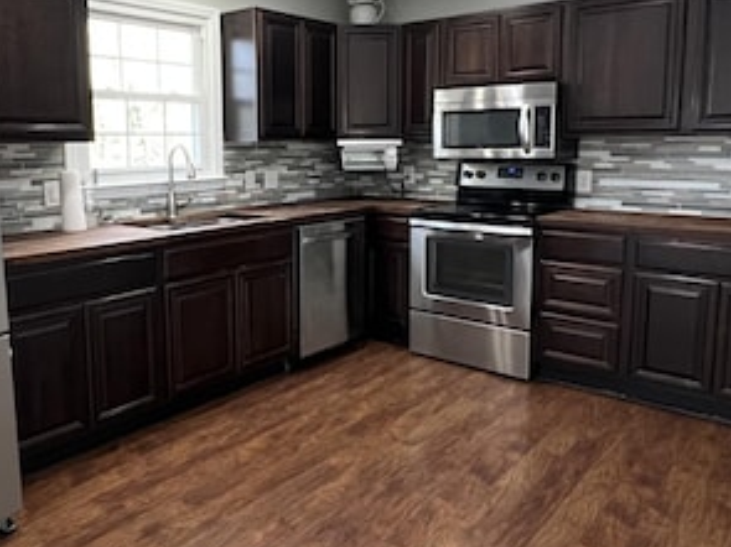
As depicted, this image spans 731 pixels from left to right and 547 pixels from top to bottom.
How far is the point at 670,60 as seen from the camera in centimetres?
354

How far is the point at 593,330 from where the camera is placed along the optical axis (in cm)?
366

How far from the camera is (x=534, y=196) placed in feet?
13.9

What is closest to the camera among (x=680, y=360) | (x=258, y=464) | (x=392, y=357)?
(x=258, y=464)

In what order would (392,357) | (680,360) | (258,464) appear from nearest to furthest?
(258,464) → (680,360) → (392,357)

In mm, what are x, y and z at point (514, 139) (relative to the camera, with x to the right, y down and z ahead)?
(866, -816, 3959)

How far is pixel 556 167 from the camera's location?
4153 millimetres

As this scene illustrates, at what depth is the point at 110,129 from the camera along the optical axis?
3446mm

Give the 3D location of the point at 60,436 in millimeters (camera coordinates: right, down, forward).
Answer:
(-1286, 675, 2696)

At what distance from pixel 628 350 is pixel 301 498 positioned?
6.35ft

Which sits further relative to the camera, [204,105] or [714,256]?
[204,105]

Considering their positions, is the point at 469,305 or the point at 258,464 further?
the point at 469,305

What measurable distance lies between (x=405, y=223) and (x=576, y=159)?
1121 mm

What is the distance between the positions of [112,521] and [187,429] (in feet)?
2.52

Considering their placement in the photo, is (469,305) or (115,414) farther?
(469,305)

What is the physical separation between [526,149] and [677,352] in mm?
1348

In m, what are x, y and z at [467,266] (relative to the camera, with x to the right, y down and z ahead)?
(0.58, -0.06, 3.96)

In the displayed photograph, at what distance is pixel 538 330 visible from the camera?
12.5 ft

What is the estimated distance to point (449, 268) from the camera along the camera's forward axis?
13.2ft

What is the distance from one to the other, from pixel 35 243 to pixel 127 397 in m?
0.81

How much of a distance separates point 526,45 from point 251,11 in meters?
1.67

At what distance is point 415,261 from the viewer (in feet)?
13.5

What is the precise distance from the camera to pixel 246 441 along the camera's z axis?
3.02 metres
